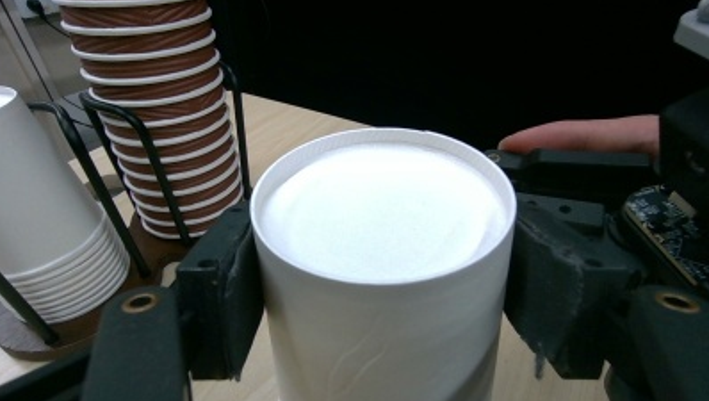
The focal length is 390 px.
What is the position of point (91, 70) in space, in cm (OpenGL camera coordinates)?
(-15.9, 7.9, -23.0)

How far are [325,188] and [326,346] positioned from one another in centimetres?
3.6

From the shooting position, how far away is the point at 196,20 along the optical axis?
233mm

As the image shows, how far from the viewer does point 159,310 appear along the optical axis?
6.7 centimetres

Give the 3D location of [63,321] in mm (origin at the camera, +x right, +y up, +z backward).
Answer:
(-186, -78, -244)

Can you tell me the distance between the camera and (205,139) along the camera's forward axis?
268mm

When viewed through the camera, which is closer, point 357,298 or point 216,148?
point 357,298

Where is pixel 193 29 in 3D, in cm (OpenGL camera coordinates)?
(-9.9, 10.5, -23.4)

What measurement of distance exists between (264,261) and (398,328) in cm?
3.0

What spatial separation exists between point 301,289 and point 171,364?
26mm

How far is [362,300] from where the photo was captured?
70 mm

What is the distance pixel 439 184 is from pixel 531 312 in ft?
0.12

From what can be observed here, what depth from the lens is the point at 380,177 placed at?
0.315 feet

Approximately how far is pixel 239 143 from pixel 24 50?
1.37 m

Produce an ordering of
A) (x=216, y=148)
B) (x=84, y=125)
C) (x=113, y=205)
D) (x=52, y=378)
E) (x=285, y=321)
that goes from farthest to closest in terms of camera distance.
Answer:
(x=84, y=125) > (x=216, y=148) > (x=113, y=205) > (x=285, y=321) > (x=52, y=378)

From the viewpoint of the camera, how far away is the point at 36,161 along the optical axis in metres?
0.21

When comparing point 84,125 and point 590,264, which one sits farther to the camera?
point 84,125

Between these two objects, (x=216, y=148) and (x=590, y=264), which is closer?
(x=590, y=264)

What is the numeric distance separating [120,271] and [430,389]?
0.26 metres

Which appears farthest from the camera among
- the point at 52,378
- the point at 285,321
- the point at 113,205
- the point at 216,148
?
the point at 216,148

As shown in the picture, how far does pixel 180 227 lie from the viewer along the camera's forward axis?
287mm

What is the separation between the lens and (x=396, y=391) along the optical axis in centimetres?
7.9

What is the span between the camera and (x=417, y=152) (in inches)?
4.23
